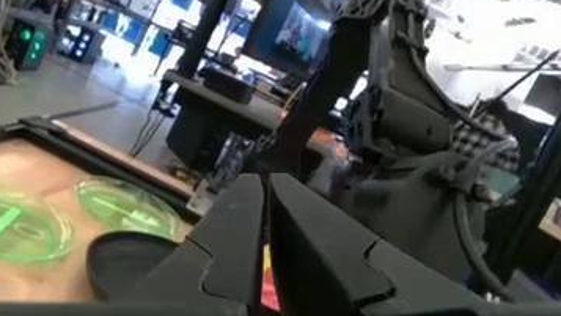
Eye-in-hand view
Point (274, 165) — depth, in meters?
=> ~0.742 meters
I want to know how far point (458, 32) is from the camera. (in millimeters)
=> ~4847 millimeters
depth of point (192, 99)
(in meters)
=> ~1.203 meters
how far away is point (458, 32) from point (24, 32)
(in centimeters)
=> ~385.5 centimeters
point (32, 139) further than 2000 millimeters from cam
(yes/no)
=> no
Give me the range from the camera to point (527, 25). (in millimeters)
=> ~4627 millimeters
